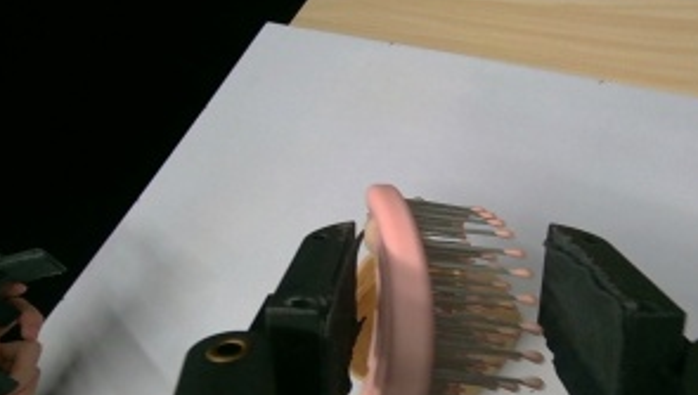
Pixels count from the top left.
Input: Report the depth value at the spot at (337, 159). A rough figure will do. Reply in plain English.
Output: Depth: 43 centimeters.
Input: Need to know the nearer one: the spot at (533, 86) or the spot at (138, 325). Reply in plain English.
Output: The spot at (533, 86) is the nearer one.
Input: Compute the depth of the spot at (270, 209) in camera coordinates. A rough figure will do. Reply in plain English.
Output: I'd estimate 45 centimeters.
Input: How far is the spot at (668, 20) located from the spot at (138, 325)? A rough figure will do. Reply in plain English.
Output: Roughly 49 centimeters in a straight line.
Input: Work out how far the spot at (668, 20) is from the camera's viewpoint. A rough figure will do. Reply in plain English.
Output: It's roughly 35 centimeters from the lens.
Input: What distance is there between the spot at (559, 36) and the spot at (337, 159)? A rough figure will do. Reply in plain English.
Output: ~20 centimeters
